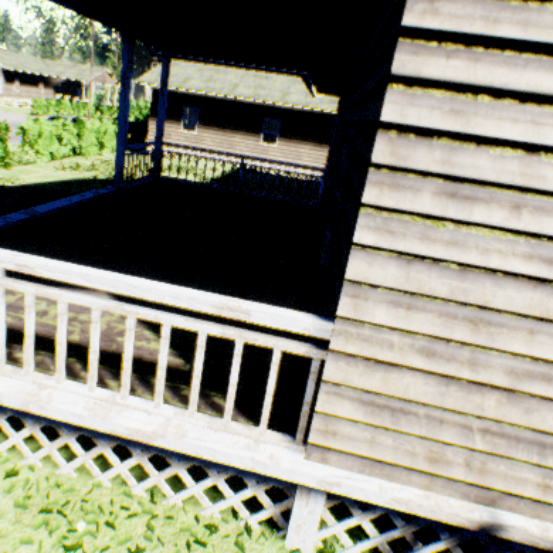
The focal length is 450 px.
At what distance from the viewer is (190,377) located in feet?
13.1

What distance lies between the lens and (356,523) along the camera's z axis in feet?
12.4

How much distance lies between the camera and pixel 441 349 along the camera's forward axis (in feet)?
9.41

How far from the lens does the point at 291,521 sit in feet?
11.2

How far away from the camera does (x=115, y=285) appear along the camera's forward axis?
119 inches

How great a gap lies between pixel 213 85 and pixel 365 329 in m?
26.2

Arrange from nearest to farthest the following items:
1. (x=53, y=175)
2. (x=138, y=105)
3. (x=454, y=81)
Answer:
(x=454, y=81)
(x=53, y=175)
(x=138, y=105)

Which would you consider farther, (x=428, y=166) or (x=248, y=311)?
(x=248, y=311)

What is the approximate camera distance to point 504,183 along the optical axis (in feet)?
8.27

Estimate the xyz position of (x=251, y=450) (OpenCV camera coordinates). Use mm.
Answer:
(-187, 1180, 3211)

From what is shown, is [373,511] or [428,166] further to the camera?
[373,511]

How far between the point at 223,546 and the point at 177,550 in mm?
331

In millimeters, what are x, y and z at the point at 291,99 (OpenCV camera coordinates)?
(768, -10101, 25277)

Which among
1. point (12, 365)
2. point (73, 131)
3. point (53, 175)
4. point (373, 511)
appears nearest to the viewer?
point (373, 511)

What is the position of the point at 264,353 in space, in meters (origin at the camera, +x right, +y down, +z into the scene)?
(-0.14, 0.76, 4.63)

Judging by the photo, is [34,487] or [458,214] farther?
[34,487]

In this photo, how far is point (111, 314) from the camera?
15.7ft

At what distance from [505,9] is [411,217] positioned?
111 centimetres

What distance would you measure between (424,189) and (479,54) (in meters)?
0.72

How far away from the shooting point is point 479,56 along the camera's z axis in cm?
233

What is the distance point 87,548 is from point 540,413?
306cm

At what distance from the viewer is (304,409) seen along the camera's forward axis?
3.19 meters

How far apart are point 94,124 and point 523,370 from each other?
26221 millimetres
